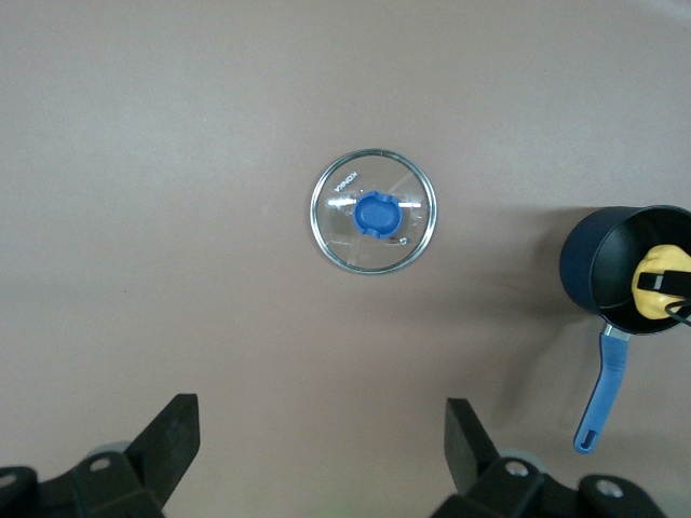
Query: What's the distance to the blue knob seen at (377, 214) from the camera position? A rough figure will do.
Result: 21 in
Query: the depth at the spot at pixel (506, 32)? A rough figure will do.
Result: 22 in
Query: From the viewpoint of this shot, is the spot at pixel (541, 331) under 50 in away?
Result: yes
